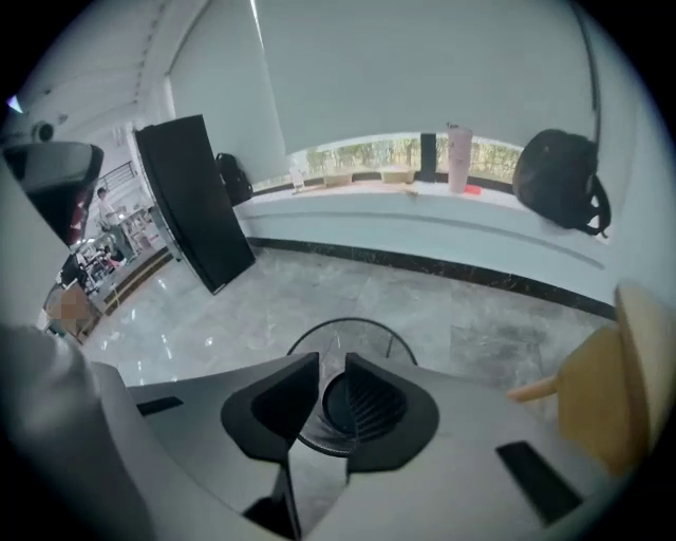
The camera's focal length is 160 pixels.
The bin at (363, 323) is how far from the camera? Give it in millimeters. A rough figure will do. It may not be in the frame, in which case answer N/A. 595 millimetres
